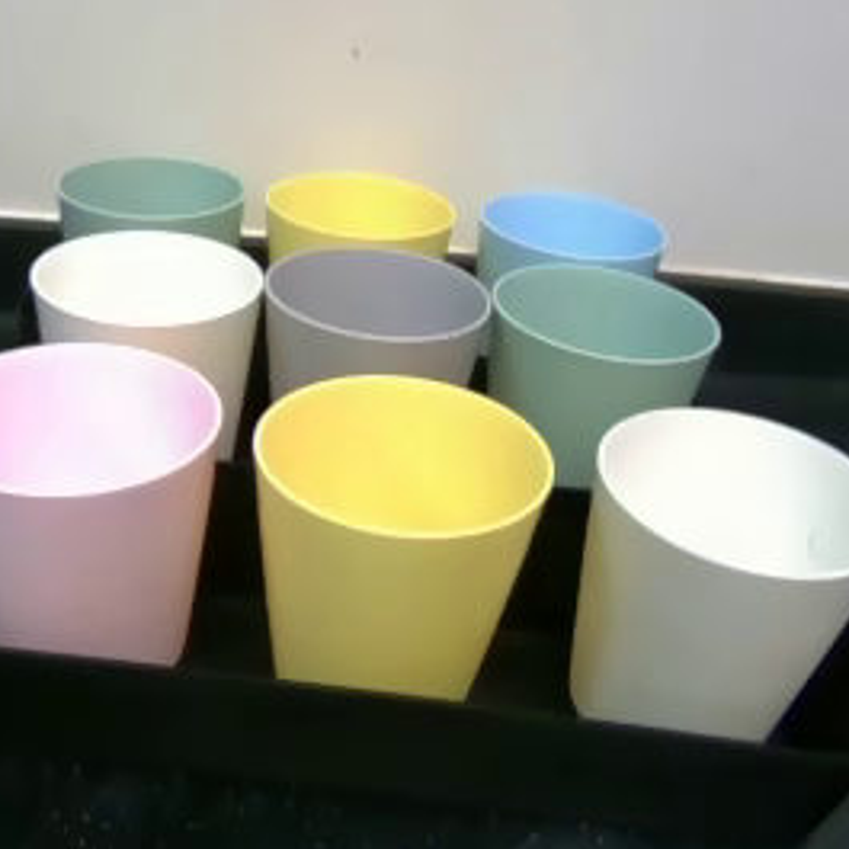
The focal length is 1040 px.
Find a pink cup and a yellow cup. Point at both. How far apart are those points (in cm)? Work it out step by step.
Pink cup: pixel (72, 424), depth ≈ 29.5 cm
Yellow cup: pixel (405, 466), depth ≈ 29.9 cm
Gap across the image ≈ 9.6 cm
Depth gap = 29.9 - 29.5 = 0.4 cm
Total distance = sqrt(gap across the image^2 + depth gap^2) = sqrt(9.6^2 + 0.4^2) = 9.6 cm
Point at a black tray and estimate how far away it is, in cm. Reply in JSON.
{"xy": [498, 748], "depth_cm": 25.5}
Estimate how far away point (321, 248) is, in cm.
40.3
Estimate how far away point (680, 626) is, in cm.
24.0
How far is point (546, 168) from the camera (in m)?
0.457
